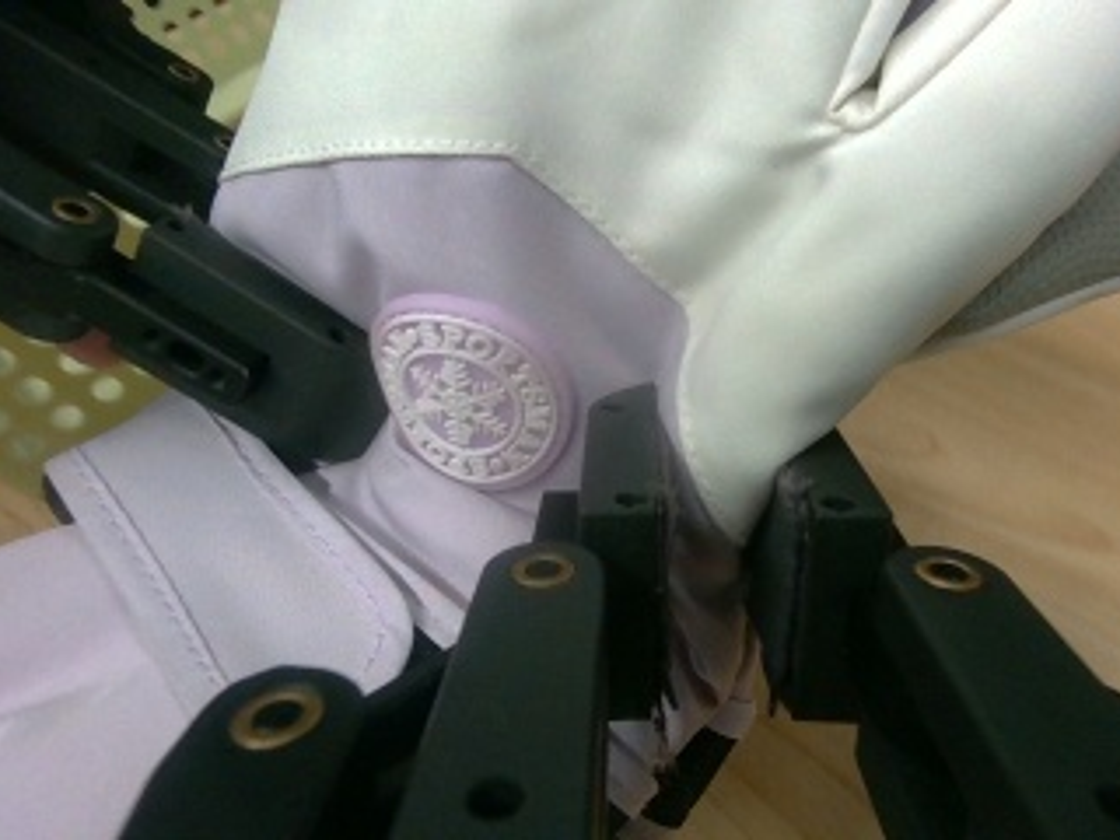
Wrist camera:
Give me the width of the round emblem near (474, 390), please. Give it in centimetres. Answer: around 2.7 centimetres
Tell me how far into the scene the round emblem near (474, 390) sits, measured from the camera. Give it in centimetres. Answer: around 9.3 centimetres
